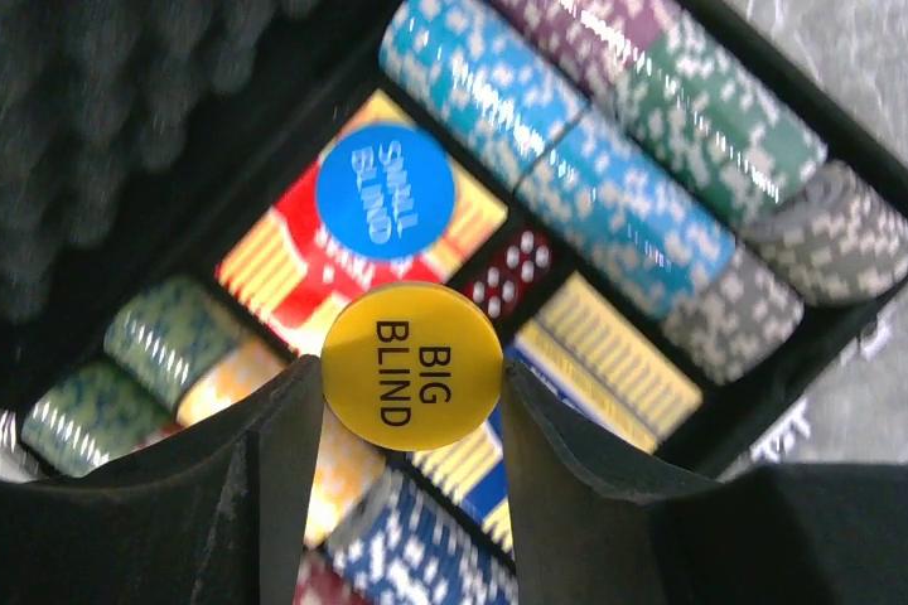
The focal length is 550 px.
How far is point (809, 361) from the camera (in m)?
0.189
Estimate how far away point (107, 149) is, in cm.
16.4
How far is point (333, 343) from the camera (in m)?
0.147
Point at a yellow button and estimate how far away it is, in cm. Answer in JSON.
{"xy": [413, 356], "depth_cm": 14.7}
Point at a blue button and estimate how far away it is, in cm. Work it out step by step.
Pixel: (387, 185)
Edge pixels: (320, 175), (453, 208)
Span in the image = √((453 - 320)² + (208 - 175)²) = 137 px
True span ≈ 5.0 cm
Depth = focal length · true span / span in the image = 550 · 5.0 / 137 = 20.1 cm
